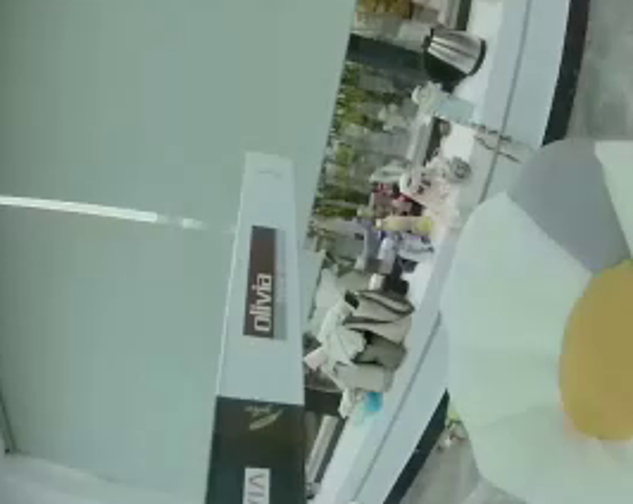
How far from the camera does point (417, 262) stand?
5.058 feet

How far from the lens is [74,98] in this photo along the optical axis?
1341 mm

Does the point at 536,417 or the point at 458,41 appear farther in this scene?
the point at 458,41

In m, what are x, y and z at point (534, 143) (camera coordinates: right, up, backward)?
(0.819, 0.435, -1.321)

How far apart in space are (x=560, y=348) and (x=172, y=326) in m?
1.519

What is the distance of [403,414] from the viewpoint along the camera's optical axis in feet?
5.031

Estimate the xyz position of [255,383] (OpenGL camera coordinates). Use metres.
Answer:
(-0.020, -0.044, -0.114)

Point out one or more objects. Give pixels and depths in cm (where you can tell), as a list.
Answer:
- seat (615,343)
- book (255,343): 12.5 cm

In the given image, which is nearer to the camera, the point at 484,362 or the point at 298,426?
the point at 298,426

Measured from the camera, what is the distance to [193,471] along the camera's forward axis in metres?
1.768

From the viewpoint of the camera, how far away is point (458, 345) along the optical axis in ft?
3.546

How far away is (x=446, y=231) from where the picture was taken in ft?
4.453

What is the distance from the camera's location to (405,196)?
4.901ft

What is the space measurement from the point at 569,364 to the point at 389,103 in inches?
54.72

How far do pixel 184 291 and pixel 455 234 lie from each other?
3.782 ft

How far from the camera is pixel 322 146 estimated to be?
4.796 ft

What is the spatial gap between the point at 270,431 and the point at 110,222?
1633 mm
